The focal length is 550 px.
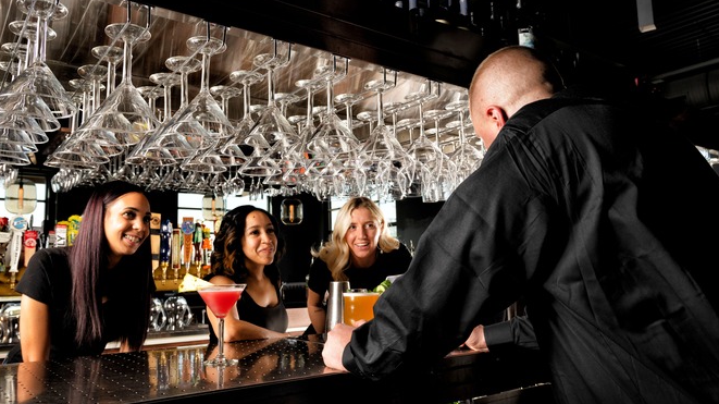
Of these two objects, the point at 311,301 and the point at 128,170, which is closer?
the point at 311,301

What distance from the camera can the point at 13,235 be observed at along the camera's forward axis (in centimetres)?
463

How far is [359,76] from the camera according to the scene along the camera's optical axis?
2130 mm

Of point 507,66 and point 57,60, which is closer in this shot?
point 507,66

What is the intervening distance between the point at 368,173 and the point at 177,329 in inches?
97.3

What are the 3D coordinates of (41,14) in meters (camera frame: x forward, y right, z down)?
(1.33, -0.78, -0.46)

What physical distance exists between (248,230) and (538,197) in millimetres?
2103

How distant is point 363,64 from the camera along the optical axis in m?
1.82

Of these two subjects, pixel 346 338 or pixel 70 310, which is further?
pixel 70 310

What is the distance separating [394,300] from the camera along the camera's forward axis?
41.4 inches

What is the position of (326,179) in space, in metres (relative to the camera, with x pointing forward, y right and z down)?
(2.46, -0.15, -0.10)

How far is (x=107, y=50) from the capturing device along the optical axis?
64.8 inches

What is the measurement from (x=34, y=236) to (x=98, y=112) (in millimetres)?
3937

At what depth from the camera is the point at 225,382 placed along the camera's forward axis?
1.20 metres

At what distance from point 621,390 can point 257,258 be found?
84.8 inches

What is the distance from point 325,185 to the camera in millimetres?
3108

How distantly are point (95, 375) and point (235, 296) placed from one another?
1.67 feet

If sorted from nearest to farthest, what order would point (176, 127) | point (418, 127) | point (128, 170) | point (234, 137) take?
point (176, 127) < point (234, 137) < point (418, 127) < point (128, 170)

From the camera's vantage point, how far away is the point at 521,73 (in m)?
1.26

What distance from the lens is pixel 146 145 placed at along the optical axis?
165 centimetres

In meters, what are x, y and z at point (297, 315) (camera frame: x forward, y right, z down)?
(5.50, -0.63, 1.14)

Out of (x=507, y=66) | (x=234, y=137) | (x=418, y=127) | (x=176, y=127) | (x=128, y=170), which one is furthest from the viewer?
(x=128, y=170)

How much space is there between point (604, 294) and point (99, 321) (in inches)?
78.0
